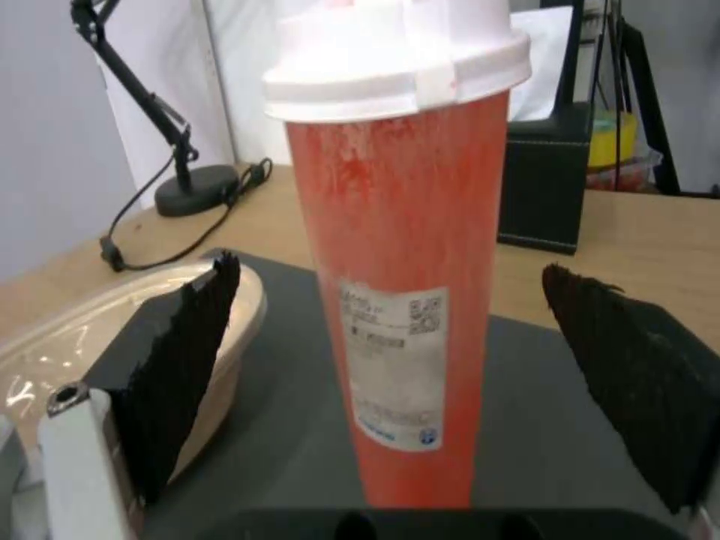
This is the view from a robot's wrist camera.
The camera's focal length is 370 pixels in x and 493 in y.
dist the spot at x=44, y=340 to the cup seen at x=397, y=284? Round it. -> 27 cm
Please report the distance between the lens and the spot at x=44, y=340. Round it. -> 25 cm
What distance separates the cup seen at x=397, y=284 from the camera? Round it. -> 11 cm
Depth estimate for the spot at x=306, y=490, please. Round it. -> 22 cm
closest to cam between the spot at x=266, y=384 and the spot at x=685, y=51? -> The spot at x=266, y=384
